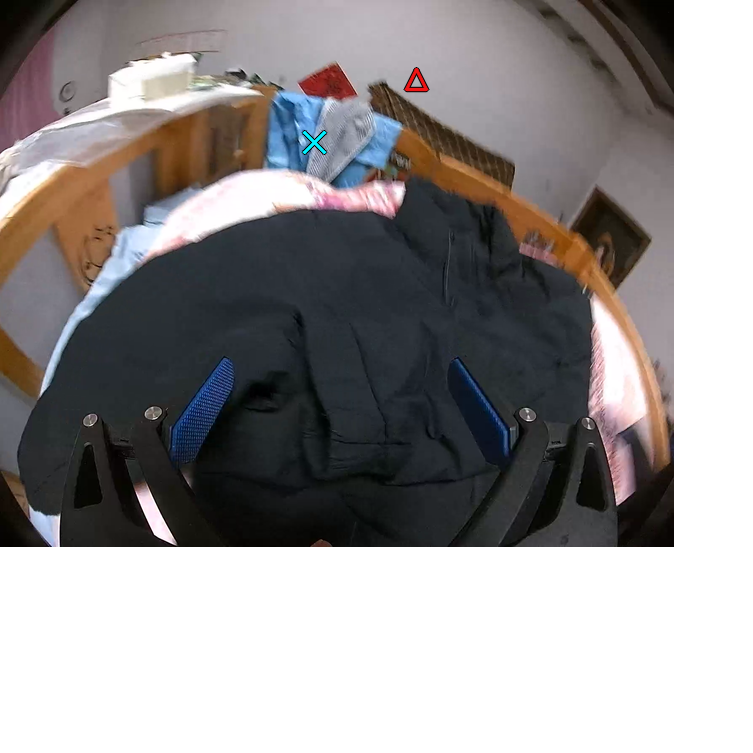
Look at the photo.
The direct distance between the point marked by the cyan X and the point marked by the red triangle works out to 133.7 centimeters.
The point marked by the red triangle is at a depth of 130.2 centimeters.
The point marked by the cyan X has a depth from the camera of 65.3 centimeters.
